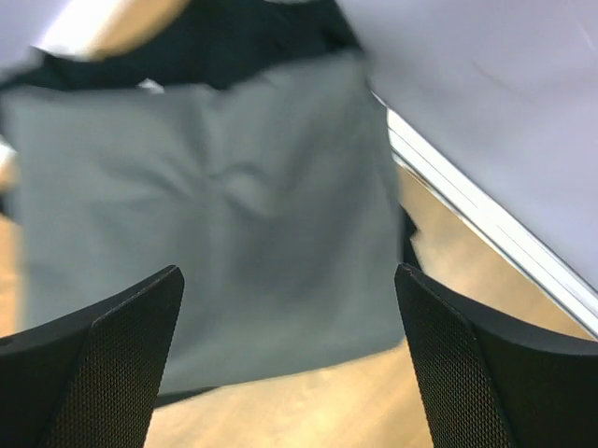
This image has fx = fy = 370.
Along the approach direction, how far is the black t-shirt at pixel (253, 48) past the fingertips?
16.1 cm
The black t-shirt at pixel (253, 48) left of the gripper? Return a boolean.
true
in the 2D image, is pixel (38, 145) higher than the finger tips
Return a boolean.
true
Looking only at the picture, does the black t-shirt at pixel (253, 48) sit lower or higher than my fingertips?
higher
